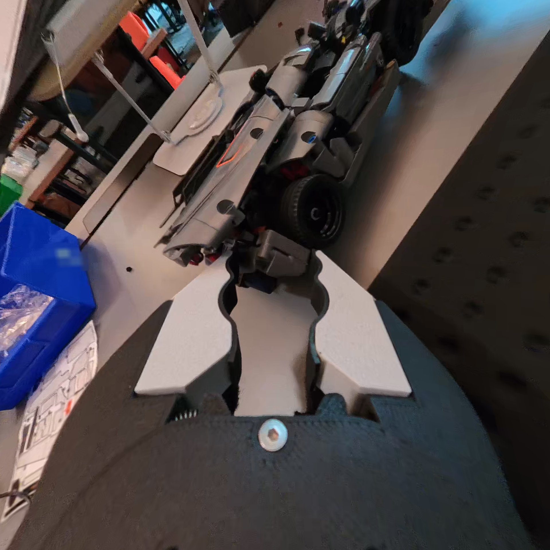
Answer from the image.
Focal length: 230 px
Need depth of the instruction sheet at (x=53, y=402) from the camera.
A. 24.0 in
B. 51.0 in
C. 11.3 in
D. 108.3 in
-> C.
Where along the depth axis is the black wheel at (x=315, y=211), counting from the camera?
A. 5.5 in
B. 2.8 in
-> A.
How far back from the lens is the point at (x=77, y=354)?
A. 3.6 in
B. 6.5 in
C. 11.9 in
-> C.
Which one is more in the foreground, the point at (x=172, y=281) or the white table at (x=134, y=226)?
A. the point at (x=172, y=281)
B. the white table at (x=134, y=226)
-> A.
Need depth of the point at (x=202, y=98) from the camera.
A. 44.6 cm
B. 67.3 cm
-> A.
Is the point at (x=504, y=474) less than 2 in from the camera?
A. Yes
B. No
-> B.
